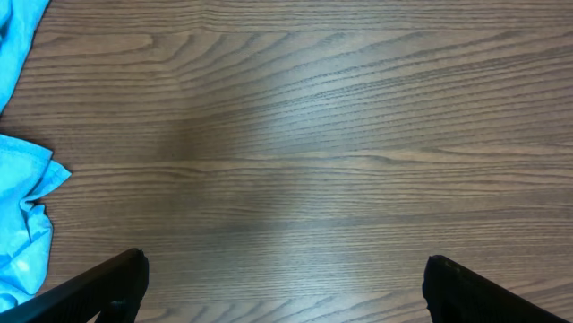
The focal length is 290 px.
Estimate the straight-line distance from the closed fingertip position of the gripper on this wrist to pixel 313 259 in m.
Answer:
0.24

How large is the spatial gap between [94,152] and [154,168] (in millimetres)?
60

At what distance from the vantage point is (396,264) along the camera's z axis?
1.081ft

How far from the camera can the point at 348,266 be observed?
12.82 inches

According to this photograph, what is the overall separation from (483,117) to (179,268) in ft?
1.20

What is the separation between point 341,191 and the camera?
31.2 cm

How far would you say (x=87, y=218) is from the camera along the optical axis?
0.972 feet

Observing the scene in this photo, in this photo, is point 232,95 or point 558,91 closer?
point 232,95

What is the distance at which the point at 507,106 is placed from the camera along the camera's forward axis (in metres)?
0.31

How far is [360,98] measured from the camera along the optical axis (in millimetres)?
299

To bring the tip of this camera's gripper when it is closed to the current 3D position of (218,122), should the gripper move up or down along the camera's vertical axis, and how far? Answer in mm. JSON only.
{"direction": "up", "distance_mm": 74}

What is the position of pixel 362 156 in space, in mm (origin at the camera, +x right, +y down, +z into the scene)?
(79, -6, 308)

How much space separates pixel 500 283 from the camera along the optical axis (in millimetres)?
343

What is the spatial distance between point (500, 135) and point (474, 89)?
0.196ft

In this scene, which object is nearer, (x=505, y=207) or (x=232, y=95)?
(x=232, y=95)

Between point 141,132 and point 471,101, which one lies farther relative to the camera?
point 471,101

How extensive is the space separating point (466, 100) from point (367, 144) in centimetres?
11.6

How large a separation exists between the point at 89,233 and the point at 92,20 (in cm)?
21.0

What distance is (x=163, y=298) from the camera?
0.32 metres

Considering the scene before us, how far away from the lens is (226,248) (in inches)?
12.29

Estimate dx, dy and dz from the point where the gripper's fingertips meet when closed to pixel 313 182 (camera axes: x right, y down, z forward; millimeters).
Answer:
(29, -12, 214)

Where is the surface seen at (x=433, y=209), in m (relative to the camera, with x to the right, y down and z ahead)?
(0.163, 0.053, 0.323)

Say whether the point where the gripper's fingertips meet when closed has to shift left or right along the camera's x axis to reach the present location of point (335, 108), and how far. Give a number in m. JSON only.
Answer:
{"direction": "right", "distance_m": 0.050}

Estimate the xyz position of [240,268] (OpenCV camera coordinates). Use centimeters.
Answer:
(-5.1, 11.6, 31.7)

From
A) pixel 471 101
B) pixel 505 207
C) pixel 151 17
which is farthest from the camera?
pixel 505 207

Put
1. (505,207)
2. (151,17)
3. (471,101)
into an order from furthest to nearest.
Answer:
(505,207) → (471,101) → (151,17)

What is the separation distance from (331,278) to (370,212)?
0.09 metres
